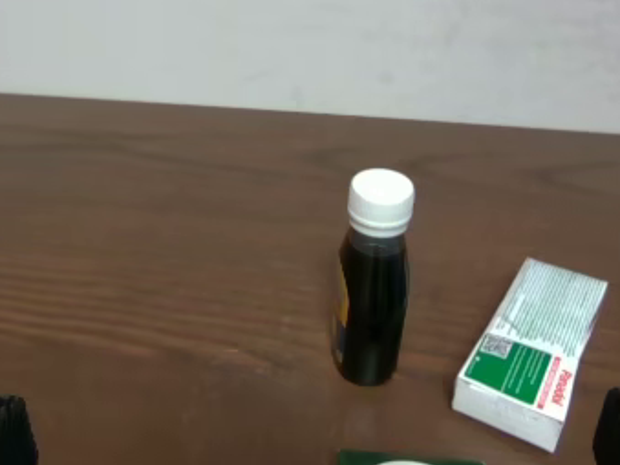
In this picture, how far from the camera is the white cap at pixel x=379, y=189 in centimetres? Close to 27 cm.
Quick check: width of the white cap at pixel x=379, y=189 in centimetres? Just about 3 cm.
